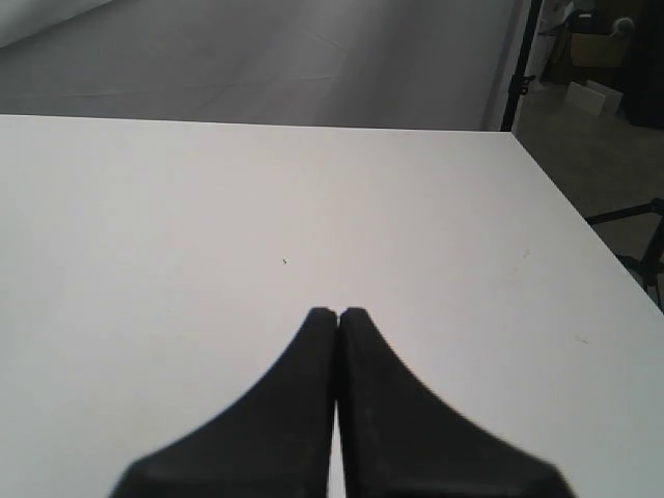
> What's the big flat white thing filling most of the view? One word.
Table
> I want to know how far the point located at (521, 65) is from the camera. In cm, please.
91.3
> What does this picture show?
A mostly bare white tabletop seen from above a dark gripper, with a grey backdrop behind it and some black poles and clutter off to the right.
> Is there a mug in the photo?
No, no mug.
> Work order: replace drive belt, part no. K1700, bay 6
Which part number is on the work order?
K1700
